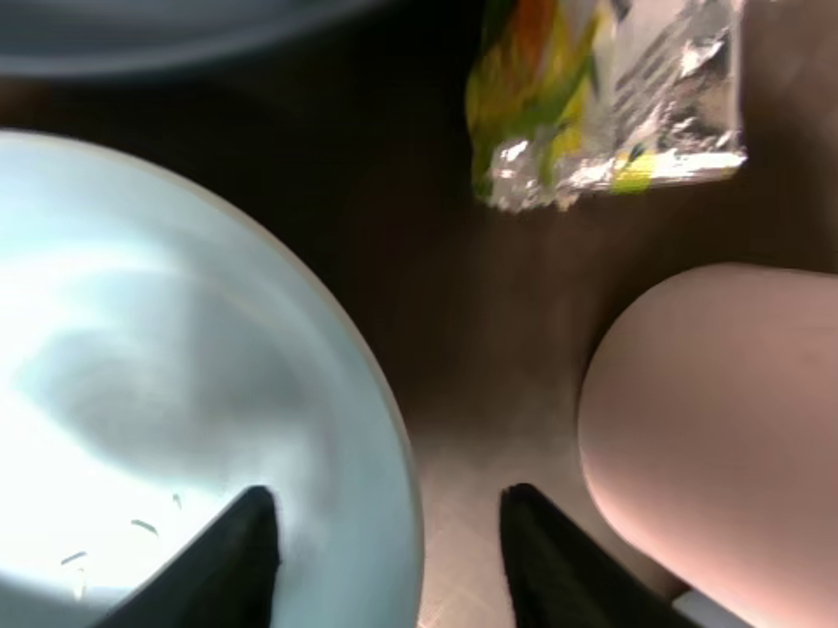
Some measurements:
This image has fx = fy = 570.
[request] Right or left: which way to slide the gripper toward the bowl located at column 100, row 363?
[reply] left
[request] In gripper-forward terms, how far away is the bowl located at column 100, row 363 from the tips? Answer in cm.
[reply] 2.4
